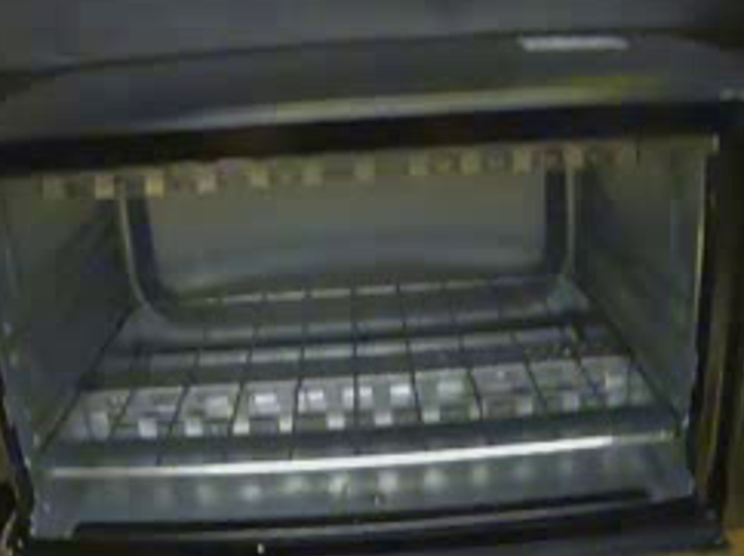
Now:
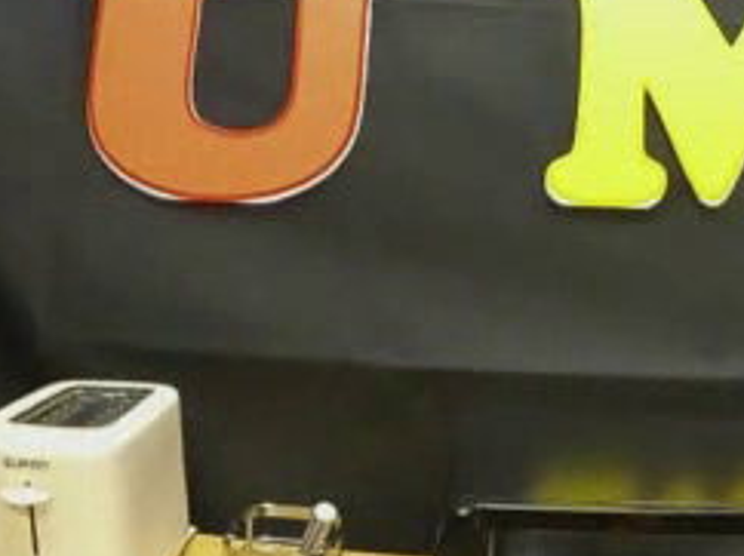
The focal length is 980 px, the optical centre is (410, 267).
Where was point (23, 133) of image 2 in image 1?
out of view
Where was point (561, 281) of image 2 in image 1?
out of view
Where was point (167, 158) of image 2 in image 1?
out of view
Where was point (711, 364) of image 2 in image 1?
[441, 35]
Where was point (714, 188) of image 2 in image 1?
out of view
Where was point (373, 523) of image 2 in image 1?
hidden
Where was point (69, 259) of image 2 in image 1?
out of view
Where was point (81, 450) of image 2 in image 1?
out of view
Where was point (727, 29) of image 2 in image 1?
out of view
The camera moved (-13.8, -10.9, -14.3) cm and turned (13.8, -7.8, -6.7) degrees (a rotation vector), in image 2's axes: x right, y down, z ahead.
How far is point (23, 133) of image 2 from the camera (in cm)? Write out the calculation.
Match in image 1: out of view, so can't triangulate
Estimated depth ≈ 87.0 cm
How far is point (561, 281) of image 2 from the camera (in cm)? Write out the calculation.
Match in image 1: out of view, so can't triangulate
Estimated depth ≈ 84.8 cm
